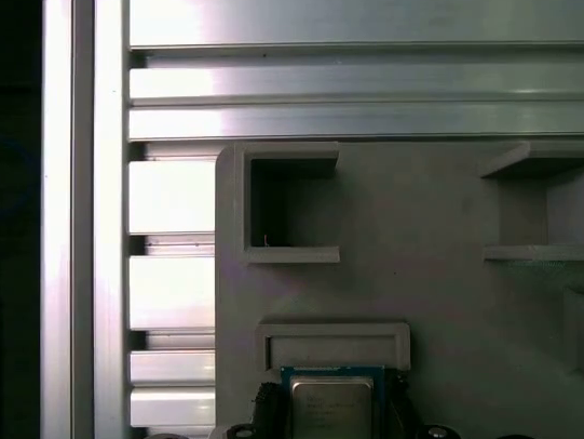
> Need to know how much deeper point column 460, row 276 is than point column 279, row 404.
3.3 cm behind.
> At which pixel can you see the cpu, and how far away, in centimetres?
column 328, row 418, 14.8 cm
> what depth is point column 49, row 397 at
Close to 18.0 cm.
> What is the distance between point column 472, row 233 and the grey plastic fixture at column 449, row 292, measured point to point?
roughly 2.6 cm
